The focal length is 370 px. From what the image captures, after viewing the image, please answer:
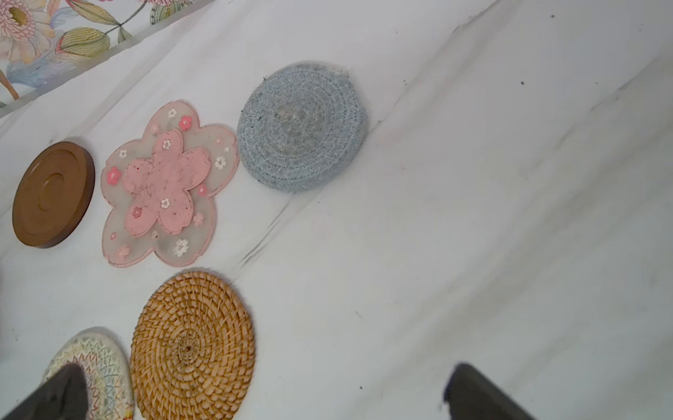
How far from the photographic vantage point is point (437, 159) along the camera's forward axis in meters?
0.26

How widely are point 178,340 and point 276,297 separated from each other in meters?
0.08

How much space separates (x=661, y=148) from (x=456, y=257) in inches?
4.60

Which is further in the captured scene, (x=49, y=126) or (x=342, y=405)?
(x=49, y=126)

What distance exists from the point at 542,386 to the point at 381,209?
0.12 meters

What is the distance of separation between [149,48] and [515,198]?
14.61 inches

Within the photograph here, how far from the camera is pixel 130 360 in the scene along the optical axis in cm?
27.2

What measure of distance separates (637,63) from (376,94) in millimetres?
147

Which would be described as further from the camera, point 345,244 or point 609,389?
point 345,244

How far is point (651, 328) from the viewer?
0.22 meters

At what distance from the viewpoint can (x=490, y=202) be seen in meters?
0.25

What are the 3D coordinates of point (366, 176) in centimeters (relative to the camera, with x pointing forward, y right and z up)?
(26.8, 1.8, 2.3)

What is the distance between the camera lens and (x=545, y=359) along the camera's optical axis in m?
0.22

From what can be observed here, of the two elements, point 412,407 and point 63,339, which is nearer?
point 412,407

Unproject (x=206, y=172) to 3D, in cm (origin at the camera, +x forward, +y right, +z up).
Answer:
(29.9, -11.3, 3.0)

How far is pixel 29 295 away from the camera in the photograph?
1.045 ft

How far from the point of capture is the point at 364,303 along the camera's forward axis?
247 mm

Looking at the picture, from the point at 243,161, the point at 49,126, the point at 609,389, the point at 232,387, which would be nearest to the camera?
the point at 609,389

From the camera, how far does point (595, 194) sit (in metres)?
0.23

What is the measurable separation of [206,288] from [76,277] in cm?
15.0

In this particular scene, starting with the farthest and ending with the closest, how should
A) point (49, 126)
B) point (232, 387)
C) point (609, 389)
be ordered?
point (49, 126)
point (232, 387)
point (609, 389)

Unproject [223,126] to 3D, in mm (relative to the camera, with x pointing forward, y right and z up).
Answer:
(310, -102, 70)

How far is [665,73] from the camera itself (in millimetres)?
243
